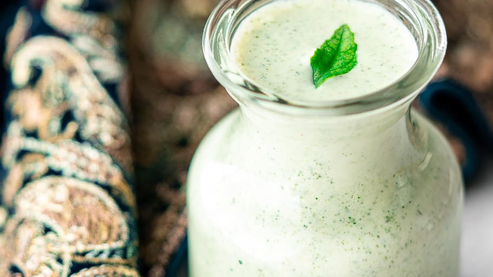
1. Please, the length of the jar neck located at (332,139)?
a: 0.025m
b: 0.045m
b
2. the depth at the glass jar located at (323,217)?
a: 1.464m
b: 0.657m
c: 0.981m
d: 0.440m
d
